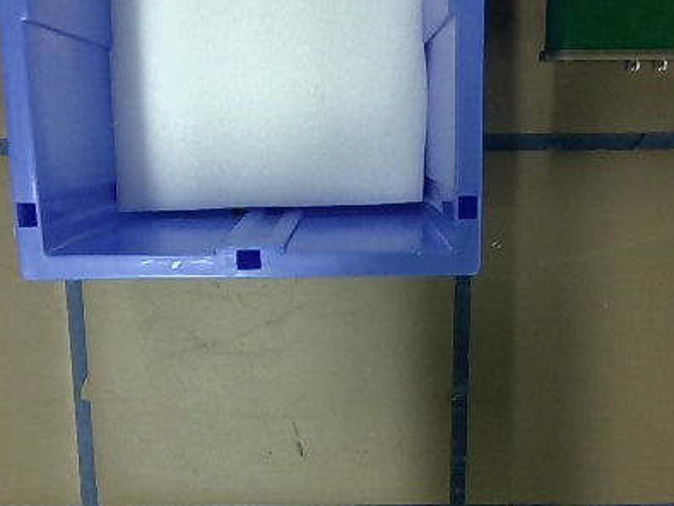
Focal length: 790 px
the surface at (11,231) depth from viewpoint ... 0.487 metres
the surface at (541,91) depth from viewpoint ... 0.464 metres
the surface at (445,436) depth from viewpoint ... 0.502 metres
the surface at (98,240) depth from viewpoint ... 0.388 metres
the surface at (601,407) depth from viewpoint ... 0.496 metres
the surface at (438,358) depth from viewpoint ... 0.493 metres
